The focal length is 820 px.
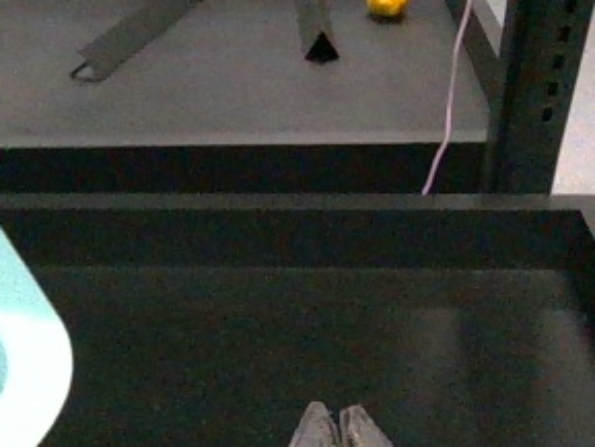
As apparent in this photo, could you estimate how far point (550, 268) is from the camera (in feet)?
2.583

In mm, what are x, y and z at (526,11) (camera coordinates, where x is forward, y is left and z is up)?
(707, -193, 179)

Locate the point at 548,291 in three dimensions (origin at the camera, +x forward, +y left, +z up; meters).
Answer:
(0.763, -0.231, -0.063)

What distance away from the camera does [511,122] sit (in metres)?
0.763

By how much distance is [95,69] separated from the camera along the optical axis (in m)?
1.099

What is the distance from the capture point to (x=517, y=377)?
680 mm

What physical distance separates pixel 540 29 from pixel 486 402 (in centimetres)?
31.5

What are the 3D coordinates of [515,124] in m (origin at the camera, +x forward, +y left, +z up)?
(0.763, -0.200, 0.090)

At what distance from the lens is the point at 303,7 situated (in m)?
1.246

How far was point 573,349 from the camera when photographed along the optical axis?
707 millimetres

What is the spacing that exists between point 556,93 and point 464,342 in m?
0.238

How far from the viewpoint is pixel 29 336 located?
23.5cm

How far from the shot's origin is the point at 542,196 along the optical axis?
2.571 feet

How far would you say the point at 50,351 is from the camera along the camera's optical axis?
9.12 inches
